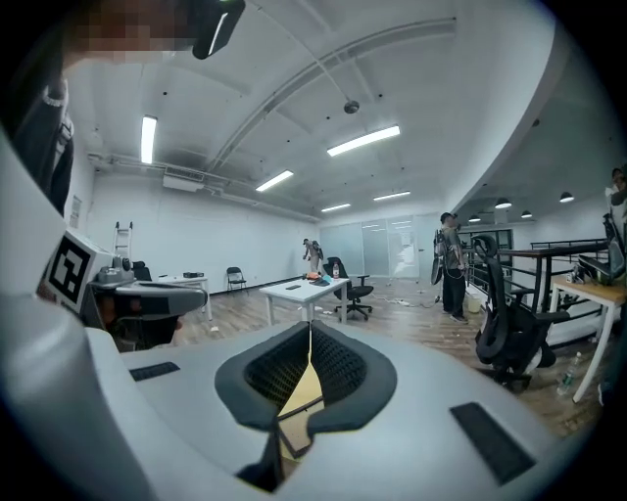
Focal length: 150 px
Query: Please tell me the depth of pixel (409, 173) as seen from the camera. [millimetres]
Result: 4262 mm.
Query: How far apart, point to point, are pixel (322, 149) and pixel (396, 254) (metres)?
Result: 4.332 m.
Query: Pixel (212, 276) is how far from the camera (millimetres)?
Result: 3696 mm.
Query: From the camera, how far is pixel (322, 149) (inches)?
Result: 128.7 in.
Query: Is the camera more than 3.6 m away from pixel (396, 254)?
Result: Yes.
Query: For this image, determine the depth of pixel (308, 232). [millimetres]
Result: 6716 mm.
